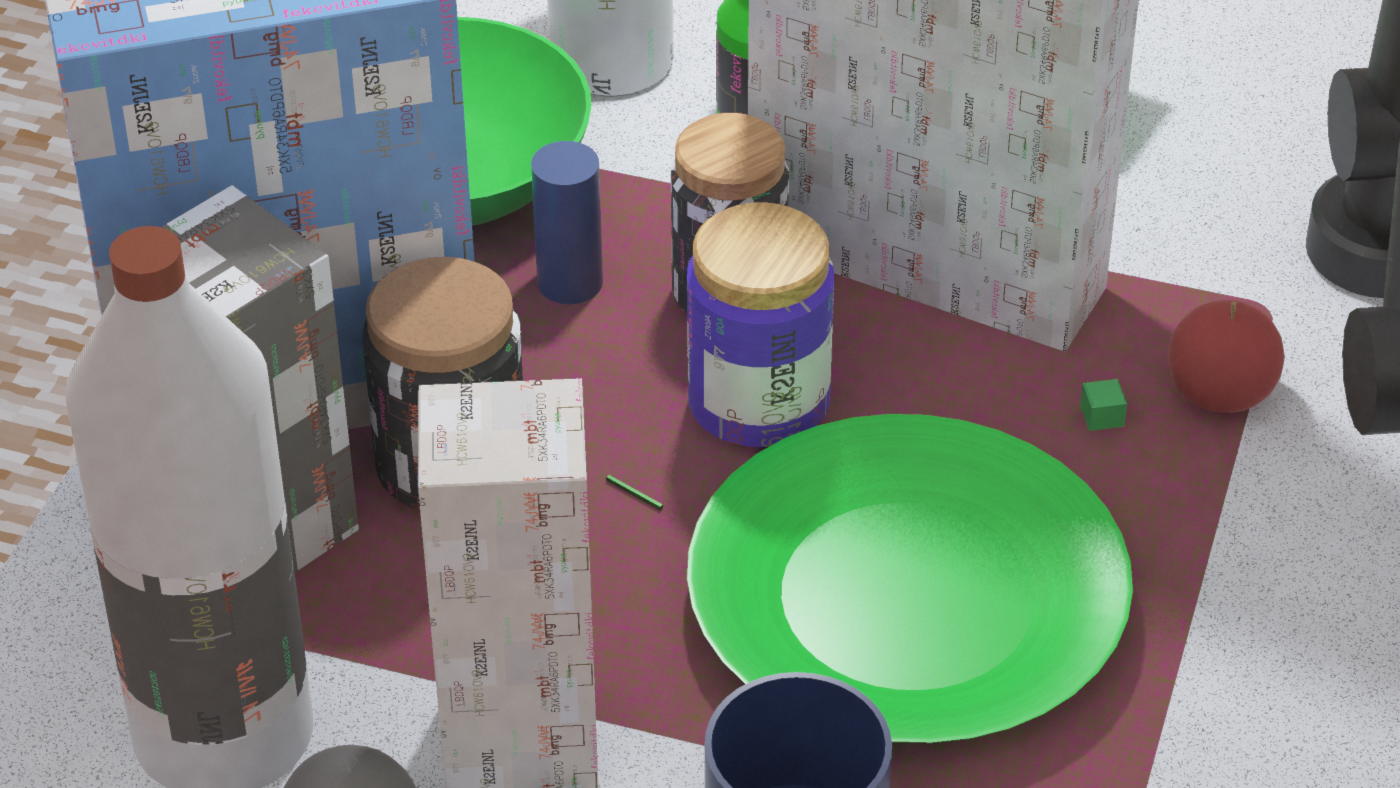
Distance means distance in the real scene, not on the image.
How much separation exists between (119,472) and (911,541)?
1.463 ft

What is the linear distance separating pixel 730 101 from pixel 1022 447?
1.015ft

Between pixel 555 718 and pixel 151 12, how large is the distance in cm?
38.4

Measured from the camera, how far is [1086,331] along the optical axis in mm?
1790

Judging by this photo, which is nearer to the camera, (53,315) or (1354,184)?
(1354,184)

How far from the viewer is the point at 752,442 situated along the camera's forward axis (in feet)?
5.631

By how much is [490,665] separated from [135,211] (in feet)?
0.974

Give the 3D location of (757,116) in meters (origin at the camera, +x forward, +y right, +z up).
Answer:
(1.773, 0.031, 0.150)

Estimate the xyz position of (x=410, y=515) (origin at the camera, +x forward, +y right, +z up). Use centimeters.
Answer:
(169.2, -15.0, -6.3)

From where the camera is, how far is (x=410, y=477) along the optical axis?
167.1cm

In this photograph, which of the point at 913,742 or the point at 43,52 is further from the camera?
the point at 43,52

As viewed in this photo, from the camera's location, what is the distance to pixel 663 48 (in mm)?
1927

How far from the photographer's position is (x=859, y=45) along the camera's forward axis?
1.705m

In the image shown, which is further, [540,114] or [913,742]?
[540,114]

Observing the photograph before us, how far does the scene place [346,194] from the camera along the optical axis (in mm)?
1625

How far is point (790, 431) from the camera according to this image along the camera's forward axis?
67.53 inches

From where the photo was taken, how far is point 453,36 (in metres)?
1.575
